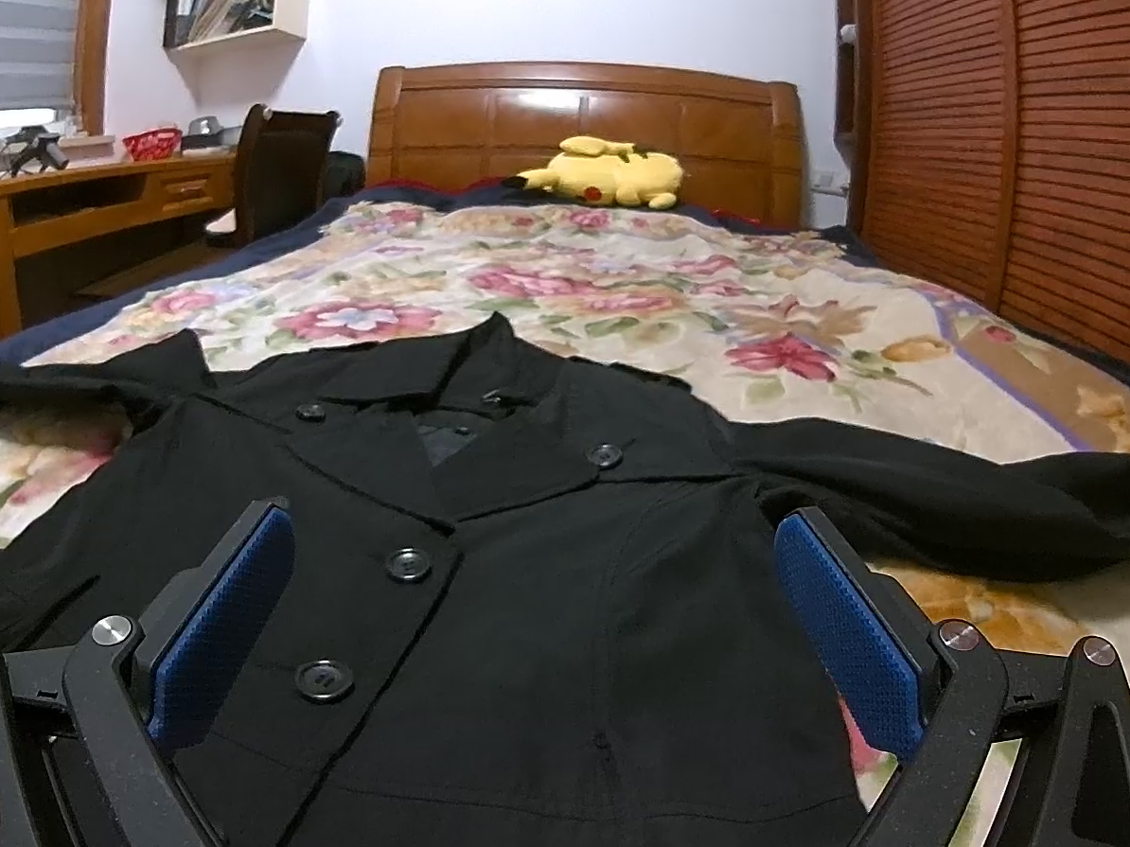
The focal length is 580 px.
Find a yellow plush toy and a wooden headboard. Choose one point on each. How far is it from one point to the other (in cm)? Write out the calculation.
Yellow plush toy: at (594, 172), depth ≈ 163.6 cm
Wooden headboard: at (452, 125), depth ≈ 187.4 cm
Difference across the image ≈ 51.3 cm
Depth difference = 187.4 - 163.6 = 23.8 cm
Total distance = sqrt(difference across the image^2 + depth difference^2) = sqrt(51.3^2 + 23.8^2) = 56.6 cm
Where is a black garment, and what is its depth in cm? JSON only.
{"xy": [589, 732], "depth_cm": 17.6}
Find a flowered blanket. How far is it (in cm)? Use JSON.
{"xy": [773, 326], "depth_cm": 73.8}
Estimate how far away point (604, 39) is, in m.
1.82
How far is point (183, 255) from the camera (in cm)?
150.6
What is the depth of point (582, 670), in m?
0.20
